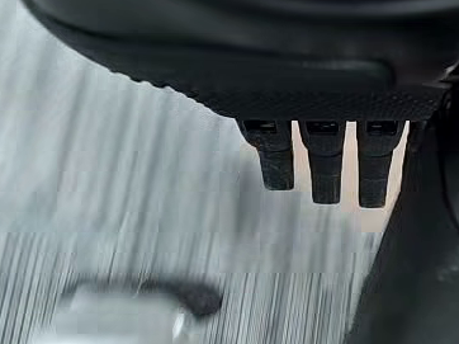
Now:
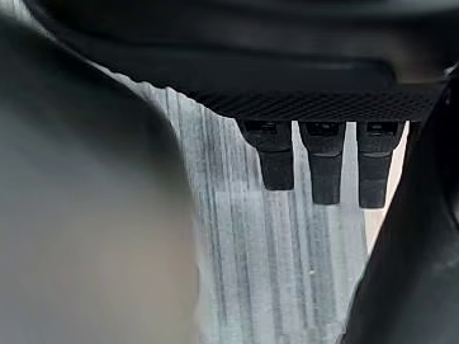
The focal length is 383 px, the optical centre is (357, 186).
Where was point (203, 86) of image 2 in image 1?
on the gripper
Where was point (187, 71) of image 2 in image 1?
on the gripper
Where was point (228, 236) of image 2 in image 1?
out of view
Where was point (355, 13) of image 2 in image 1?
on the gripper
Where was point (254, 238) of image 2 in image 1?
out of view
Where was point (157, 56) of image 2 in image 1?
on the gripper
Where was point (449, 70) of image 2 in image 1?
on the gripper
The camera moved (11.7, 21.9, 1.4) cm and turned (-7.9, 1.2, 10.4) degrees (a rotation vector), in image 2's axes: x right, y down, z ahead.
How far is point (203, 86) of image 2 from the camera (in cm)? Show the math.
Match in image 1: it moves with the camera, so can't triangulate
Depth by eye: about 7.0 cm
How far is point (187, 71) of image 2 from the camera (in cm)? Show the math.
Match in image 1: it moves with the camera, so can't triangulate
Depth by eye: about 6.5 cm
